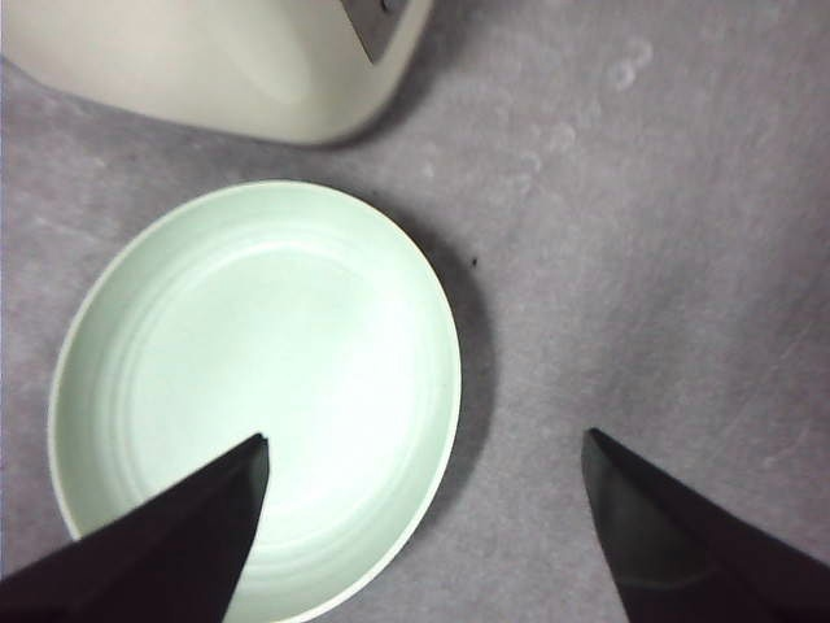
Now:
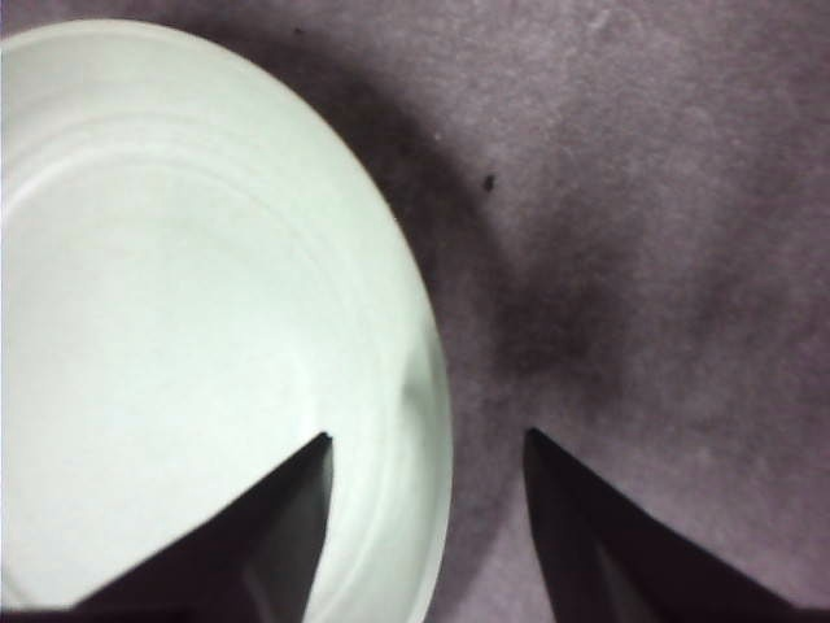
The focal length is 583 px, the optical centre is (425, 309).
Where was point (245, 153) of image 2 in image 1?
[347, 247]
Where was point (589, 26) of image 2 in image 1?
[521, 191]
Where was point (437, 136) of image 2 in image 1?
[447, 240]
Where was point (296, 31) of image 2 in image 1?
[373, 192]
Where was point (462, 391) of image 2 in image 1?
[461, 367]
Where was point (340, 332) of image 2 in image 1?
[394, 338]
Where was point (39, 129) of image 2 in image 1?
[229, 235]
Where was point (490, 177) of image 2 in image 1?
[475, 258]
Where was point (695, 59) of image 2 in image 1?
[570, 204]
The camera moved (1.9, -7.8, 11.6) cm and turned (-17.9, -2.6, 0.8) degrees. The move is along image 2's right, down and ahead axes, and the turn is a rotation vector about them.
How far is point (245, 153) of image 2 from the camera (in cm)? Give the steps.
Same point in image 1: (347, 247)
Lens distortion: small
With the camera's turn undone = (347, 247) rotated by (17.9, 2.6, -0.8) degrees = (366, 52)
Parallax in x = 366 - 245 = 121 px
Pixels from centre = 366 - 425 = -59 px
Depth = (focal length · move right - pixels from centre · move ahead) / parallax = (583 · 1.9 - (-59) · 11.6) / 121 = (1107.7 - (-684.4)) / 121 = 1792.1 / 121 = 14.8 cm
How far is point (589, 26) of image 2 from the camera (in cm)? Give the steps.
Same point in image 1: (521, 191)
Lens distortion: small
With the camera's turn undone = (521, 191) rotated by (17.9, 2.6, -0.8) degrees = (559, -23)
Parallax in y = -23 - 26 = -49 px
Pixels from centre = -23 - 309 = -332 px
Depth = (focal length · move down - pixels from centre · move ahead) / parallax = (583 · (-7.8) - (-332) · 11.6) / (-49) = (-4547.4 - (-3851.2)) / (-49) = -696.2 / (-49) = 14.2 cm
